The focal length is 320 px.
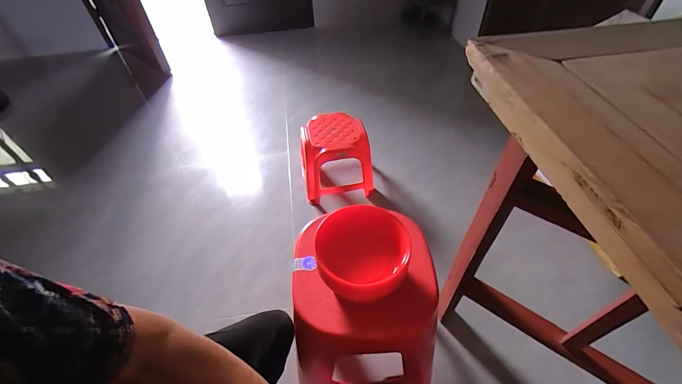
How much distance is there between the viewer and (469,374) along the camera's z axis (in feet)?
3.048

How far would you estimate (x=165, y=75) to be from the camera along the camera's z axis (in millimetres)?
2387

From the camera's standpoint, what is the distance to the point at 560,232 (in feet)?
3.827

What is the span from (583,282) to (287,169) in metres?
1.250

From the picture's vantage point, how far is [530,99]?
34.3cm

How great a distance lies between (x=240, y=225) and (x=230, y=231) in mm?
51

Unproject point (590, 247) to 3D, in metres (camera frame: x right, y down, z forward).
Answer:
(0.867, 0.194, 1.117)

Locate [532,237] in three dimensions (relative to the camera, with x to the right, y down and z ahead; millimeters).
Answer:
(717, 169, 1206)

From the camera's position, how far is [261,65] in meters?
2.359

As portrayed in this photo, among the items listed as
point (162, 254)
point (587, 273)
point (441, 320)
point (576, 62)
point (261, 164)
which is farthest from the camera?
point (261, 164)

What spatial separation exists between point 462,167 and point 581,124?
1184mm

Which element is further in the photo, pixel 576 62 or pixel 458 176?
pixel 458 176

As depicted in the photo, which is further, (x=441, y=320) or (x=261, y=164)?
(x=261, y=164)

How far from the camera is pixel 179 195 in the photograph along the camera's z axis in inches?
61.27

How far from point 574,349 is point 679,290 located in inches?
25.84

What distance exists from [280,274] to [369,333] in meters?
0.656

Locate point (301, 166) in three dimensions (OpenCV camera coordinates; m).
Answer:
(-0.192, -0.125, 1.547)

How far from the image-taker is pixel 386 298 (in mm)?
605

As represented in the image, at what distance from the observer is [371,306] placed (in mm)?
595

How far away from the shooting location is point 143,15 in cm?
198.1

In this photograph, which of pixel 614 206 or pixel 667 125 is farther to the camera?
pixel 667 125

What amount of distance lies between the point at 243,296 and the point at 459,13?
231.7 centimetres

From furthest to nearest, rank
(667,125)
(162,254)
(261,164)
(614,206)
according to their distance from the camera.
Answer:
(261,164) → (162,254) → (667,125) → (614,206)
